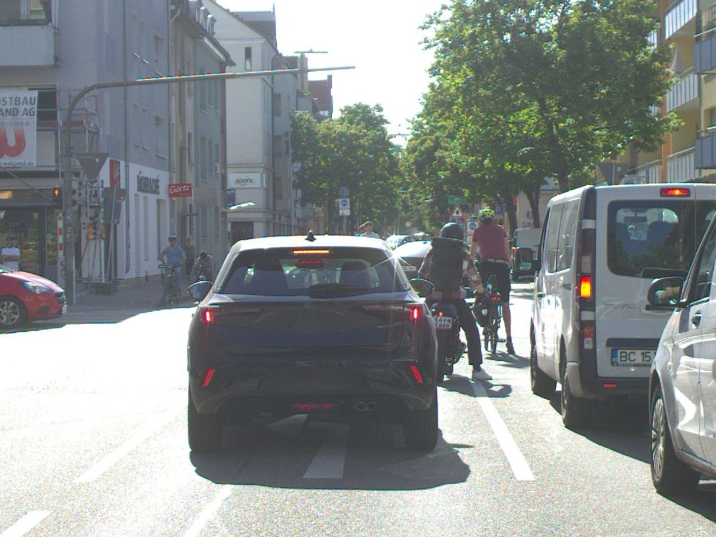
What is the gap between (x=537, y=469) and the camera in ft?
43.6

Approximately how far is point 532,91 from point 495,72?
12.6 ft

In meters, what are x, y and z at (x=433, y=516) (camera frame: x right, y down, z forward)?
(0.41, 1.35, 11.14)

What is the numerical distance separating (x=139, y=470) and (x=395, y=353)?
195 centimetres

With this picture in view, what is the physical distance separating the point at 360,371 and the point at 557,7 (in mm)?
54032

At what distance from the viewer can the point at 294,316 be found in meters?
13.8

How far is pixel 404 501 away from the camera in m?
11.6

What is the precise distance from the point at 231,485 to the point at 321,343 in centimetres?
158

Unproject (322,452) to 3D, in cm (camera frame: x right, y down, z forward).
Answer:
(-25, 129, 1425)

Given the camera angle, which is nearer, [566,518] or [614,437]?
[566,518]

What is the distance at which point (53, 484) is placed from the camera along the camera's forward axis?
495 inches

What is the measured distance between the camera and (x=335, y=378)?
13.9 meters

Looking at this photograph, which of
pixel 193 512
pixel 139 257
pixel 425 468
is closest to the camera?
pixel 193 512

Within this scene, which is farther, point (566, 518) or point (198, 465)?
point (198, 465)

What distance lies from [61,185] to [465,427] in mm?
41698

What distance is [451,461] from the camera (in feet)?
44.9

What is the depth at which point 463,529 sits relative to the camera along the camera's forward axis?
35.1ft

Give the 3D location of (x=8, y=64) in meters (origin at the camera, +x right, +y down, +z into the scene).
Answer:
(-9.73, -5.65, 56.37)

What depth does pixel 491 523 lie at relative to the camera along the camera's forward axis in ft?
35.3

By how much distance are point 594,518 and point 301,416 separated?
3.68 metres

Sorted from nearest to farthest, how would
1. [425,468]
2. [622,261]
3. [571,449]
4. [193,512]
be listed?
[193,512]
[425,468]
[571,449]
[622,261]

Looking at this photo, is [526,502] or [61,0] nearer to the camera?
[526,502]

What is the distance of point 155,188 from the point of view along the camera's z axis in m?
64.3
